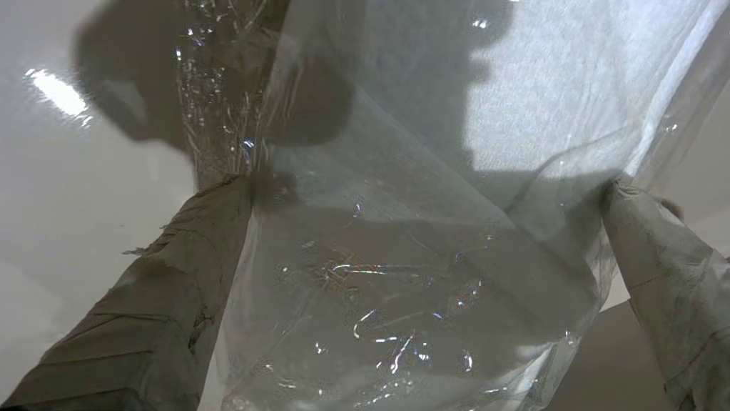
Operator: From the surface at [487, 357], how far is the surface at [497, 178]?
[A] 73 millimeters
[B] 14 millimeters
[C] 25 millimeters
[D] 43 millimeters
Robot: A
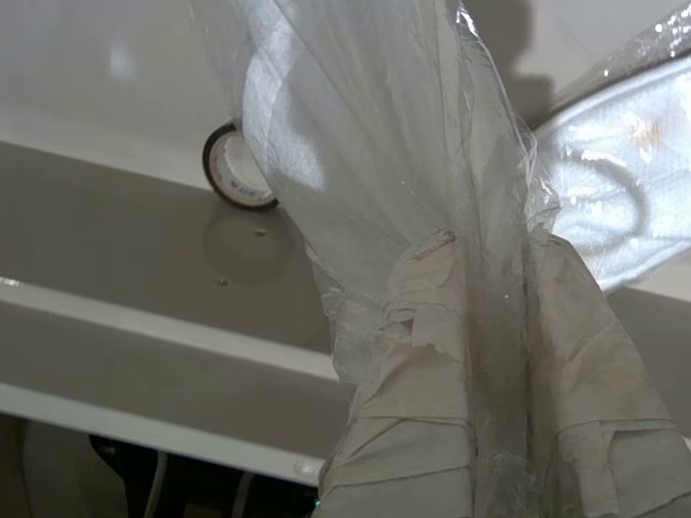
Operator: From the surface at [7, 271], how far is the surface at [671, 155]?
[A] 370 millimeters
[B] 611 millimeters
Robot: A
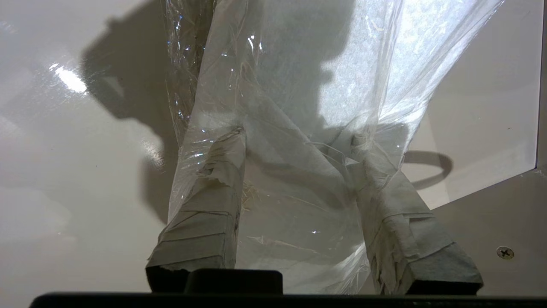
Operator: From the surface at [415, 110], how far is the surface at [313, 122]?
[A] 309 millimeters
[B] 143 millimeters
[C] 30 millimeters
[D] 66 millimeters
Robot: D
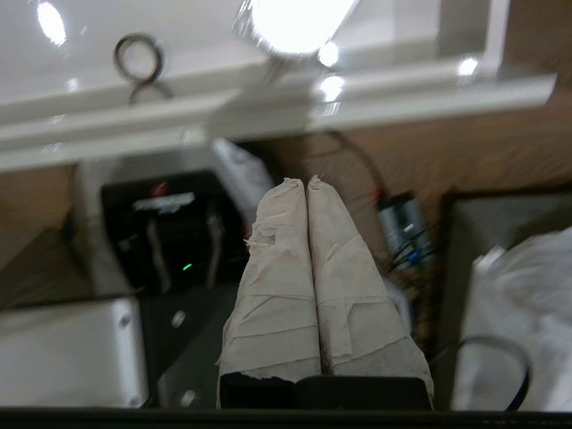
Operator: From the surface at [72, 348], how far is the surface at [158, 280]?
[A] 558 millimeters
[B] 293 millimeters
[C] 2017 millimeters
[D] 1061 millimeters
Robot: A
